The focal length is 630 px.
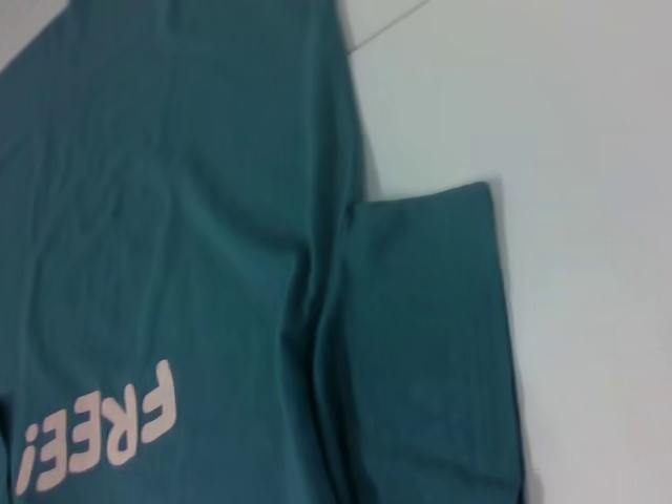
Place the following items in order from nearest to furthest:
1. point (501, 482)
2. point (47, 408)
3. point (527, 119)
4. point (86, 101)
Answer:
point (501, 482) → point (527, 119) → point (47, 408) → point (86, 101)

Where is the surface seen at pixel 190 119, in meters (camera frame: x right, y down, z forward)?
(-0.117, -0.105, 0.493)

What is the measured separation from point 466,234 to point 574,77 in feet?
0.30

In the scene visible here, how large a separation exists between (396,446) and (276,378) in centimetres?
7.8

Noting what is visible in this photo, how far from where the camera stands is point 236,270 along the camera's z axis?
0.40 meters

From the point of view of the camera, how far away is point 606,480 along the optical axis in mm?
246

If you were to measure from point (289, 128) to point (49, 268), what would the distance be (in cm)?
27.0

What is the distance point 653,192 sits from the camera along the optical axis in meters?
0.27

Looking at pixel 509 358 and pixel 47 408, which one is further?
pixel 47 408

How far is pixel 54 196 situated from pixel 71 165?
0.03 metres

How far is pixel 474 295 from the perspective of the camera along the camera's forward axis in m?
0.30

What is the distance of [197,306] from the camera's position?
417mm

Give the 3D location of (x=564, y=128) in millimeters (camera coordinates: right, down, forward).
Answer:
(105, -60, 302)

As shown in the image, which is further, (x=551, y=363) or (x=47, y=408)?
(x=47, y=408)

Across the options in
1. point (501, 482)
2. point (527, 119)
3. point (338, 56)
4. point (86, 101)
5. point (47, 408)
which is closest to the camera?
point (501, 482)

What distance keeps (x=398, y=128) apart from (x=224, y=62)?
0.19m

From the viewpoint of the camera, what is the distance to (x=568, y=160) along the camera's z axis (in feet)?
0.97

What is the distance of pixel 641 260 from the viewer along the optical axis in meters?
0.26

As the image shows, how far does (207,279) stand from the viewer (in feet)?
1.37

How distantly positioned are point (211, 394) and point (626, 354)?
234 millimetres

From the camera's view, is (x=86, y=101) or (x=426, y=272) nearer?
(x=426, y=272)

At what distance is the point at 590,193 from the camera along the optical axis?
0.28 meters

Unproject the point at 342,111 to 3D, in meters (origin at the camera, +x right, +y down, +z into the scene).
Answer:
(0.001, -0.088, 0.390)
